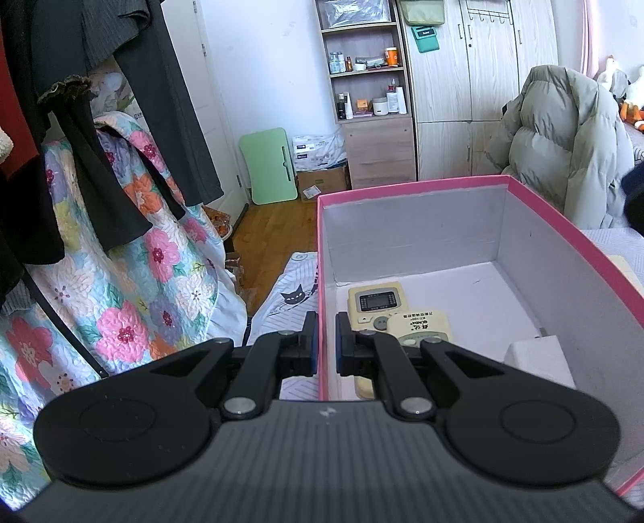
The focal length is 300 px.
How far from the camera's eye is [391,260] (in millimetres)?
327

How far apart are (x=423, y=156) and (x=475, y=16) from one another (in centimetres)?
106.5

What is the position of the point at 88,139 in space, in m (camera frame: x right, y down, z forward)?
(-0.655, -0.301, 0.594)

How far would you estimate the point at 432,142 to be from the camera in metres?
1.81

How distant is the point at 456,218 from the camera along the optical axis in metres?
0.30

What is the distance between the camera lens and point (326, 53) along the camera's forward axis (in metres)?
1.60

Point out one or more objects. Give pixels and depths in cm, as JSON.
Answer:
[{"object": "pink-rimmed cardboard box", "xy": [403, 192], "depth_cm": 28.4}, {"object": "white block", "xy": [537, 356], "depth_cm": 16.6}, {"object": "floral quilt", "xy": [121, 282], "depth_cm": 64.0}, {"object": "puffy grey coat", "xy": [564, 141], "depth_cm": 68.6}, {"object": "white patterned bed sheet", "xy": [290, 298], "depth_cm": 33.7}]

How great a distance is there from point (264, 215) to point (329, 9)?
5.199 feet

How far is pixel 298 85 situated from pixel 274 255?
1.24m

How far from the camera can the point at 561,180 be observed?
718 millimetres

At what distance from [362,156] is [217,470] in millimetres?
2021

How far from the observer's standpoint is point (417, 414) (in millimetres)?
56

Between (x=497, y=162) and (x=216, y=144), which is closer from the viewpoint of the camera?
(x=497, y=162)

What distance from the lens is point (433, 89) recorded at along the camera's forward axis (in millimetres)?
1615

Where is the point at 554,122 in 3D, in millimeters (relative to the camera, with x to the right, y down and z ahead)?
(734, -407, 693)

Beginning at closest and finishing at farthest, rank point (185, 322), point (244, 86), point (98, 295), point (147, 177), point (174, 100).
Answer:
1. point (98, 295)
2. point (174, 100)
3. point (147, 177)
4. point (185, 322)
5. point (244, 86)

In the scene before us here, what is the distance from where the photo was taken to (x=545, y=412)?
1.85 inches

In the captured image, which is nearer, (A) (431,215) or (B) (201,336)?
(A) (431,215)
